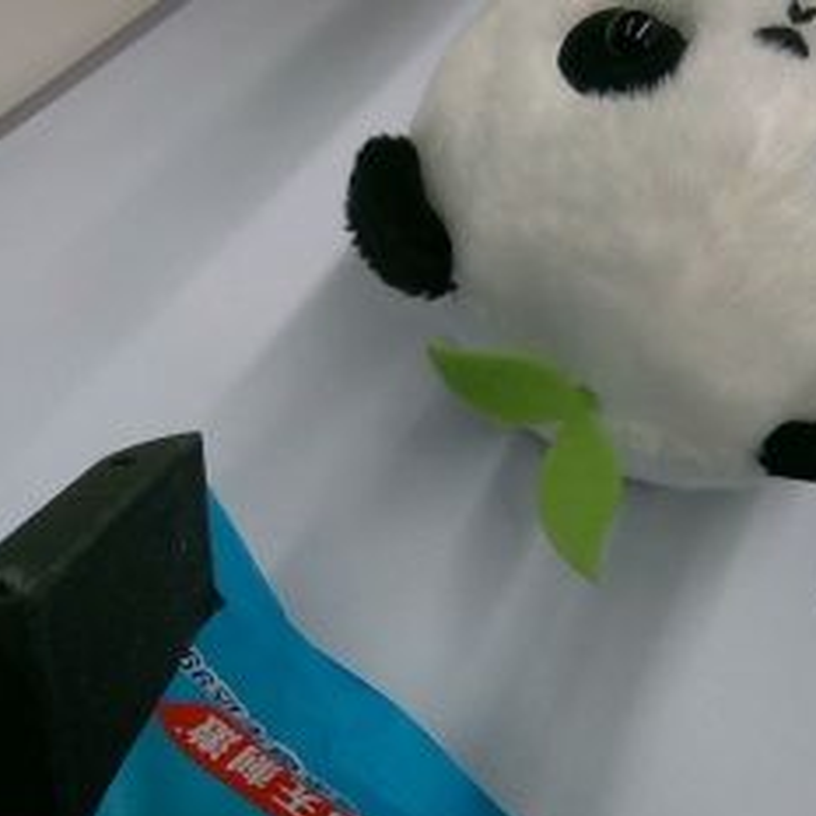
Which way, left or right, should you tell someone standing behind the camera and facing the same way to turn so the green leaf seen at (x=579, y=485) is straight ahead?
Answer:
Right
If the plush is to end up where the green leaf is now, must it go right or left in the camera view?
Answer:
Left
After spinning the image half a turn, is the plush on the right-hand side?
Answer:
No
